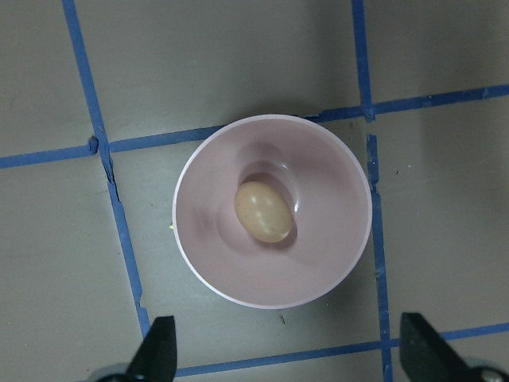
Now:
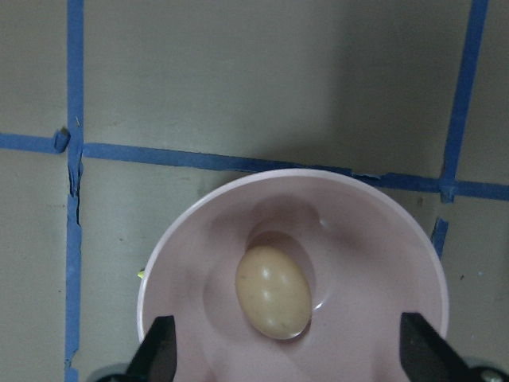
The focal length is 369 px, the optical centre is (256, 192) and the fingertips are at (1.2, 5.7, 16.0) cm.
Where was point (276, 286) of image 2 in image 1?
[262, 205]
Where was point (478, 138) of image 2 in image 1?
[379, 69]
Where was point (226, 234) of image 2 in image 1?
[222, 181]
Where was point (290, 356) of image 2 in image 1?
[287, 254]
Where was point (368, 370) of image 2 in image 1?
[339, 249]
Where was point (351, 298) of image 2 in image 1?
[317, 203]
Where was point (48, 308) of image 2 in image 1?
[114, 267]
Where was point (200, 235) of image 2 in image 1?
[203, 185]
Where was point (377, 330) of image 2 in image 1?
[339, 221]
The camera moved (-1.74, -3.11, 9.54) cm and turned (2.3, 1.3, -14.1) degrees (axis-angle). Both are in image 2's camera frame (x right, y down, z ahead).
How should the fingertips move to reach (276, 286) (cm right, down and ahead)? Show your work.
Same point in image 1: (262, 205)
Lens distortion: small
Corrected for the turn = (262, 205) rotated by (-2.3, -1.3, 14.1) degrees = (249, 220)
Parallax in y = 220 - 286 = -66 px
Pixels from centre = 220 - 192 = 28 px
Depth = (focal length * move down - pixels from centre * move ahead) / parallax = (369 * (-3.11) - 28 * 9.54) / (-66) = (-1147.59 - 267.12) / (-66) = -1414.71 / (-66) = 21.4 cm
Right of the camera = (x - centre x) * depth / focal length = (276 - 256) * 21.4 / 369 = 1.2 cm
Down from the camera = (y - centre y) * depth / focal length = (286 - 192) * 21.4 / 369 = 5.5 cm
From the fingertips = (right, down, depth) - fingertips = (1.2, 5.5, 21.4) - (1.2, 5.7, 16.0) = (0.0, -0.2, 5.4) cm
Would the fingertips close on that exact spot? no
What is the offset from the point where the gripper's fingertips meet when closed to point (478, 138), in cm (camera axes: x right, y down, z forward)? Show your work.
Same point in image 1: (379, 69)
Lens distortion: small
Corrected for the turn = (379, 69) rotated by (-2.3, -1.3, 14.1) degrees = (392, 118)
Parallax in x = 392 - 478 = -86 px
Pixels from centre = 392 - 256 = 136 px
Depth = (focal length * move right - pixels from centre * move ahead) / parallax = (369 * (-1.74) - 136 * 9.54) / (-86) = (-642.06 - 1297.44) / (-86) = -1939.5 / (-86) = 22.6 cm
Right of the camera = (x - centre x) * depth / focal length = (478 - 256) * 22.6 / 369 = 13.6 cm
Down from the camera = (y - centre y) * depth / focal length = (138 - 192) * 22.6 / 369 = -3.3 cm
From the fingertips = (right, down, depth) - fingertips = (13.6, -3.3, 22.6) - (1.2, 5.7, 16.0) = (12.4, -9.0, 6.6) cm
Would the fingertips close on that exact spot? no
